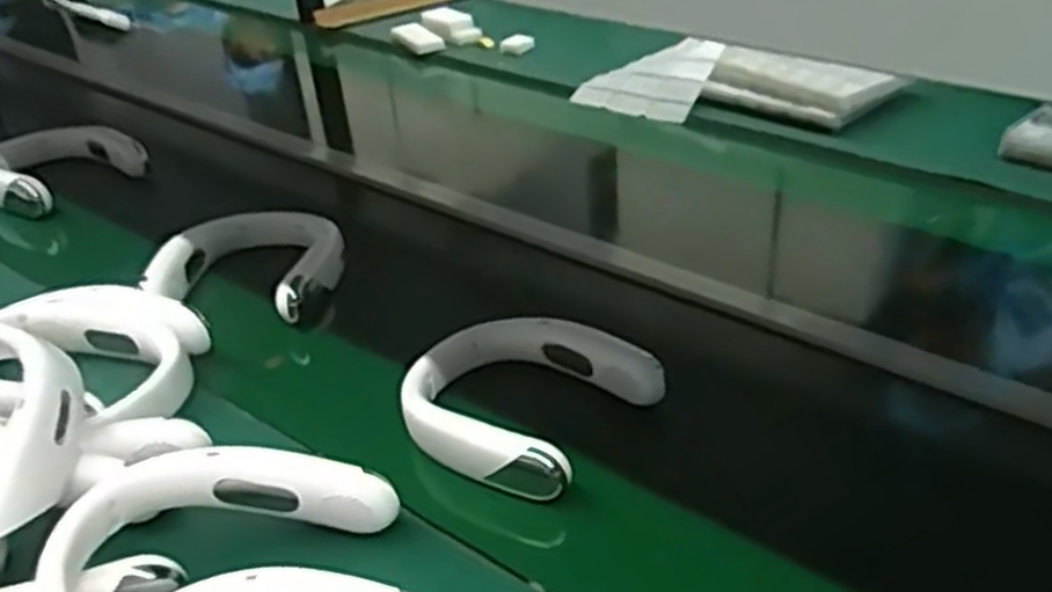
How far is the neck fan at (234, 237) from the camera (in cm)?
103.8
